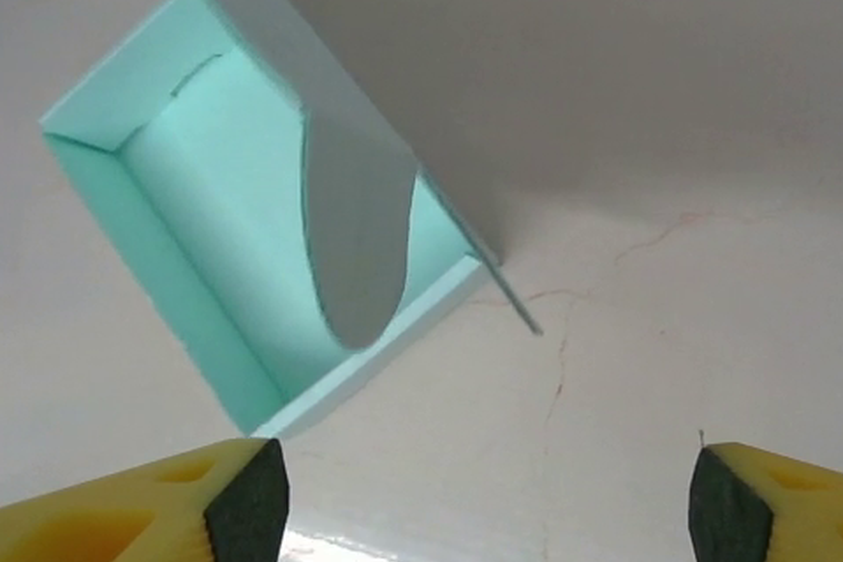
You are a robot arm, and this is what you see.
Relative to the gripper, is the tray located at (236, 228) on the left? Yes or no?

yes

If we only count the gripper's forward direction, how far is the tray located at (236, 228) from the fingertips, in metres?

approximately 0.182 m

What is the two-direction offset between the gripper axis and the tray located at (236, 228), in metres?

left by 0.102 m, down by 0.055 m

